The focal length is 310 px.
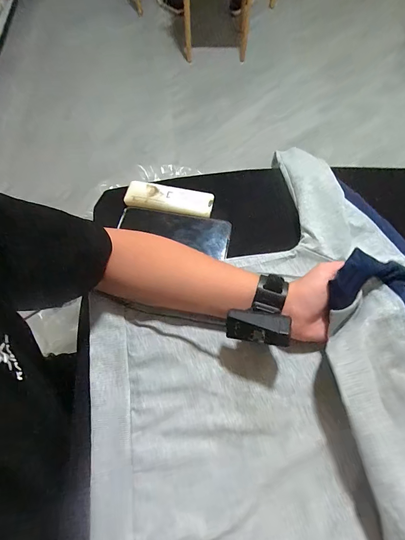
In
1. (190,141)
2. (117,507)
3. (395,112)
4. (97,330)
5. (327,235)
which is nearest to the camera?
(117,507)

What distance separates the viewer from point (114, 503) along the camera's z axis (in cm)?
31.7

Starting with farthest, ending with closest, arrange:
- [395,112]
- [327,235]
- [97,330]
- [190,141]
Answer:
[395,112] → [190,141] → [327,235] → [97,330]

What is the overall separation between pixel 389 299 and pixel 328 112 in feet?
5.485

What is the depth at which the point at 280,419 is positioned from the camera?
34.9 cm

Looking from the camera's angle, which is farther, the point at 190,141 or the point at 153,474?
the point at 190,141

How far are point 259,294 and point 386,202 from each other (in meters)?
0.367

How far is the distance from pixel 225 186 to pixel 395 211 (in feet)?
1.056

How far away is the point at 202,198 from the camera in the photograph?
1.561 feet

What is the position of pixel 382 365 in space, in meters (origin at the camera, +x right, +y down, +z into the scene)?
(0.187, 0.100, 0.324)

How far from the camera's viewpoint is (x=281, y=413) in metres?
0.353

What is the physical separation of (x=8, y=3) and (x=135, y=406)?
196.0 centimetres

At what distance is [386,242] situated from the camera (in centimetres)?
46.8

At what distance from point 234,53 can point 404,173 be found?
166.5 cm

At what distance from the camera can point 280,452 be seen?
33.3 cm

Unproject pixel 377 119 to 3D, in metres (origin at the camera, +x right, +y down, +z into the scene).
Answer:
(0.972, -0.835, 1.728)

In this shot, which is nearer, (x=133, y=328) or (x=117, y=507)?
(x=117, y=507)

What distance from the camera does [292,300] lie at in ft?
1.172

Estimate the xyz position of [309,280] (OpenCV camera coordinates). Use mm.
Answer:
(124, 12, 361)

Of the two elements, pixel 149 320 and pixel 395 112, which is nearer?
pixel 149 320

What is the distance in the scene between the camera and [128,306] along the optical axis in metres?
0.398

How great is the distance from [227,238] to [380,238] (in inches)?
9.13

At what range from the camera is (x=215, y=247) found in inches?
17.66
